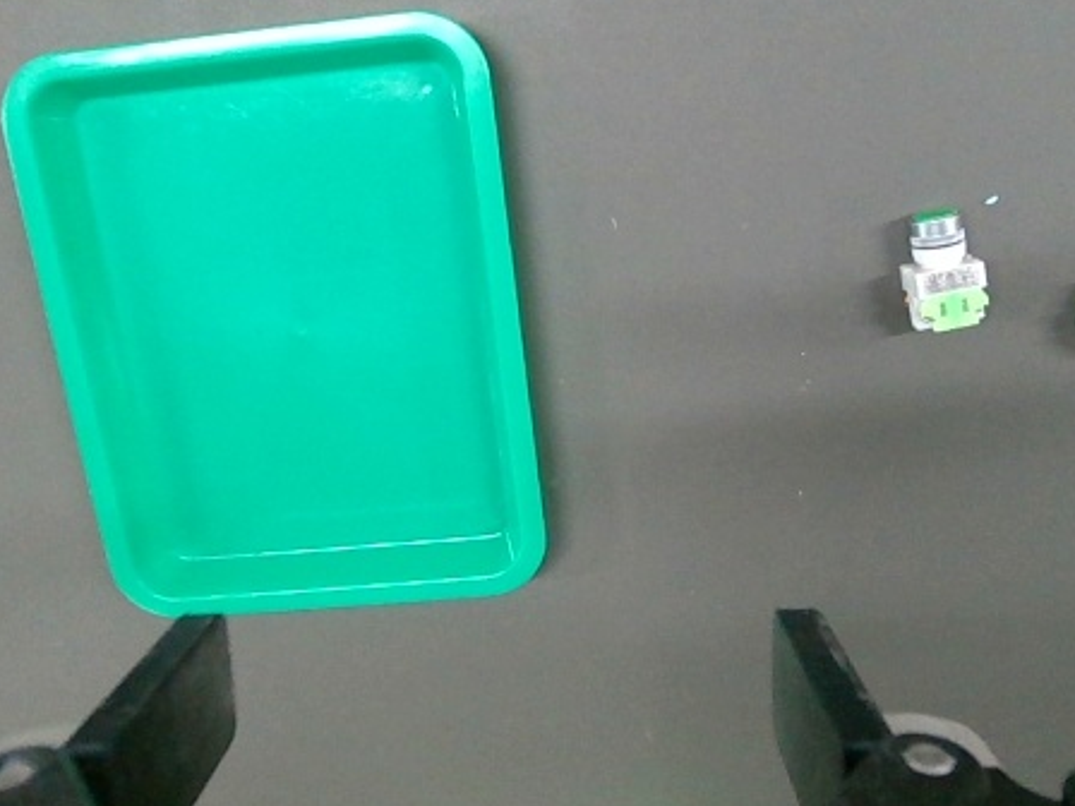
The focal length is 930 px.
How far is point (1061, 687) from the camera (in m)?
0.581
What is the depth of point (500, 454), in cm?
54.1
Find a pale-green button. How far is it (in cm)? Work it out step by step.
Position in the image: (944, 272)
Edges: (930, 214), (953, 329)
Span in the image = √((953 − 930)² + (329 − 214)²) = 117 px
Real span ≈ 6.3 cm
Depth = focal length × real span / span in the image = 930 × 6.3 / 117 = 50.1 cm
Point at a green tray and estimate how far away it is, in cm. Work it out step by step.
Position in the image: (281, 313)
Edges: (239, 33), (310, 607)
Span in the image = √((310 − 239)² + (607 − 33)²) = 578 px
Real span ≈ 33.1 cm
Depth = focal length × real span / span in the image = 930 × 33.1 / 578 = 53.3 cm
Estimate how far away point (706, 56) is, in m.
0.497
